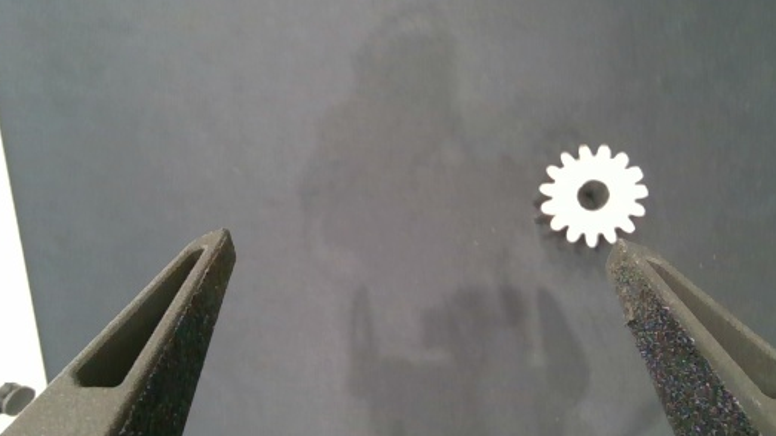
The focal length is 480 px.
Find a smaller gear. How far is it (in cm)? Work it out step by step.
Position in the image: (594, 190)
Edge pixels: (558, 231), (628, 161)
Size in pixels = √((628 - 558)² + (231 - 161)²) = 99 px
Actual size ≈ 4.8 cm
Depth = focal length × actual size / size in pixels = 480 × 4.8 / 99 = 23.3 cm
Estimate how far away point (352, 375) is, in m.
0.290
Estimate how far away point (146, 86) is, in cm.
31.9
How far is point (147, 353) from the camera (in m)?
0.082
